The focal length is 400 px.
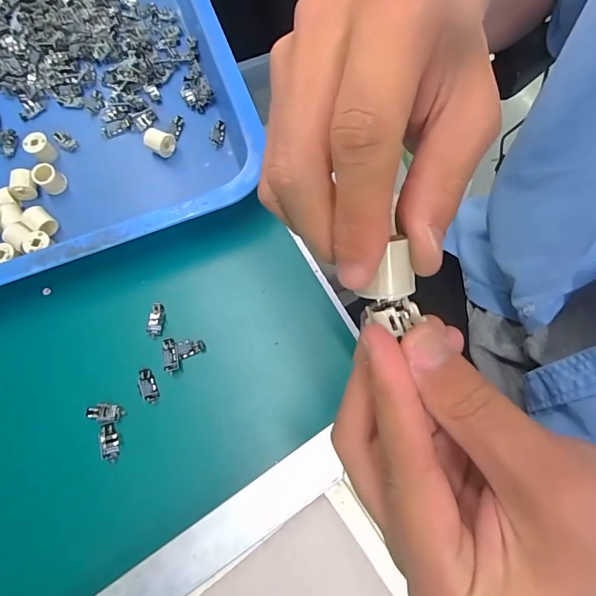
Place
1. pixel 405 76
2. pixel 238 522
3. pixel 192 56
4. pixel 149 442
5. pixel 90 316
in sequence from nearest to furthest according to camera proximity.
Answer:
pixel 405 76
pixel 238 522
pixel 149 442
pixel 90 316
pixel 192 56

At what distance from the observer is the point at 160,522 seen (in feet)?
0.813

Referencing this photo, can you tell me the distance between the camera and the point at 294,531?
24.9 centimetres

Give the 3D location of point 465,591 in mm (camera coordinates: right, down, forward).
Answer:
(47, 83, 113)

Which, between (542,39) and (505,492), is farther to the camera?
(542,39)

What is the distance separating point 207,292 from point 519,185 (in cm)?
25.4

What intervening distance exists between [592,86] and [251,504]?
0.322 metres

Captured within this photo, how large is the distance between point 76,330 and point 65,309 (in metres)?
0.020

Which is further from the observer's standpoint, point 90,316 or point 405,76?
point 90,316

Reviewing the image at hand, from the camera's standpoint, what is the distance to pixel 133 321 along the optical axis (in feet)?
1.015

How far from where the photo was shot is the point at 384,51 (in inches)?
4.13

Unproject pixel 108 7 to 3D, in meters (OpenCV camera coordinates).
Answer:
(-0.191, -0.293, 0.399)

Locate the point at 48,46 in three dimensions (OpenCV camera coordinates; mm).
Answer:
(-238, -239, 377)

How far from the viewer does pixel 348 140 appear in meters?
0.106

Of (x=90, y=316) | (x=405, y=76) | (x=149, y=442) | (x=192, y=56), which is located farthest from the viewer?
(x=192, y=56)

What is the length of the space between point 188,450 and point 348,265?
0.671 ft

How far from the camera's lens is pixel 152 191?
0.341 metres

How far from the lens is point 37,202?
1.118 feet

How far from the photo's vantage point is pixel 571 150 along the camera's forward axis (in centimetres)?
26.3

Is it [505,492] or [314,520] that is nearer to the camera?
[505,492]

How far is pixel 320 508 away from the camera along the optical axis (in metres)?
0.254

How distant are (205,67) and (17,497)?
1.264 ft

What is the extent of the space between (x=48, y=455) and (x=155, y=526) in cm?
10.3
